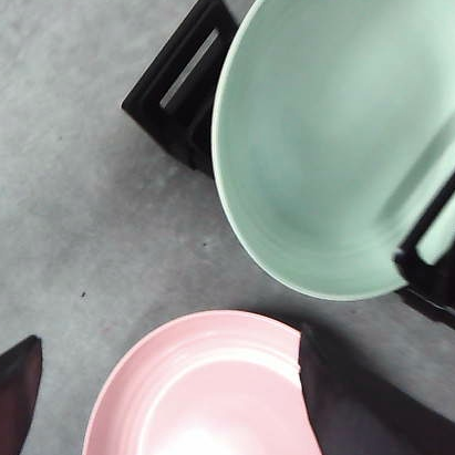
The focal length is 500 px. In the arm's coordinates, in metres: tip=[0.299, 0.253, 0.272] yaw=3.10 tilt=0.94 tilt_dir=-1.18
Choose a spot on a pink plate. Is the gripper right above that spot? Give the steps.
Pink plate: pixel (194, 432)
Where the gripper would land: (357, 429)
Error right in the picture ≈ -0.109 m
Error up in the picture ≈ -0.001 m
Picture right, in the arm's axes = (cos(yaw), sin(yaw)) = (cos(3.10), sin(3.10)) = (-0.999, 0.042)
Picture up, in the arm's axes = (-sin(yaw), cos(yaw)) = (-0.042, -0.999)
Move = error right × picture right + error up × picture up = -0.109 × (-0.999, 0.042) + (-0.001) × (-0.042, -0.999) = (0.109, -0.004) m
Goal = tip + move = (0.299, 0.253) + (0.109, -0.004) = (0.408, 0.249) m
Distance to move = √(0.109² + (-0.004)²) = 0.109 m
Lined up (within 0.02 m)? 0.109 ≥ 0.02, so no
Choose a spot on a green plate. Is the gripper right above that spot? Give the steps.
Green plate: pixel (349, 111)
Where the gripper would land: (357, 429)
Error right in the picture ≈ 0.037 m
Error up in the picture ≈ 0.167 m
Picture right, in the arm's axes = (cos(yaw), sin(yaw)) = (cos(3.10), sin(3.10)) = (-0.999, 0.042)
Picture up, in the arm's axes = (-sin(yaw), cos(yaw)) = (-0.042, -0.999)
Move = error right × picture right + error up × picture up = 0.037 × (-0.999, 0.042) + 0.167 × (-0.042, -0.999) = (-0.044, -0.165) m
Goal = tip + move = (0.299, 0.253) + (-0.044, -0.165) = (0.255, 0.088) m
Distance to move = √((-0.044)² + (-0.165)²) = 0.171 m
Lined up (within 0.02 m)? 0.171 ≥ 0.02, so no
